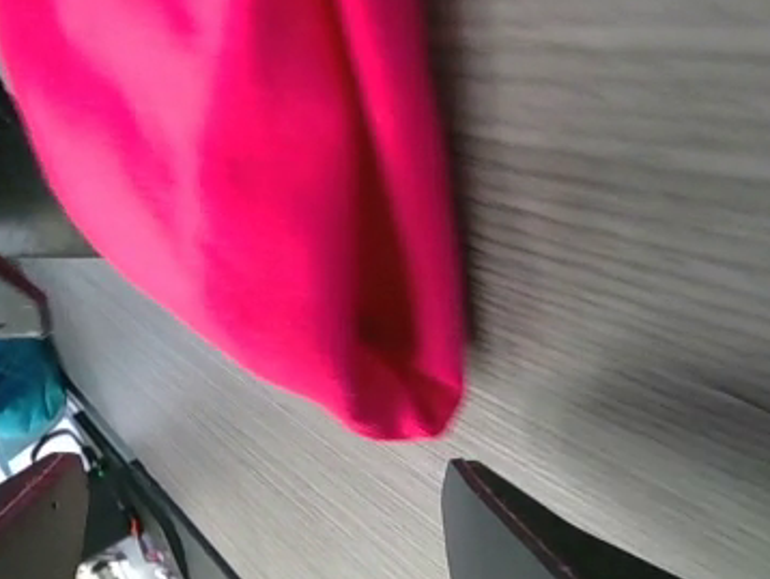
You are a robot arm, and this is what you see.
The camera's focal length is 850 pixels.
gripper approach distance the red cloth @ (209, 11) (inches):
1.5
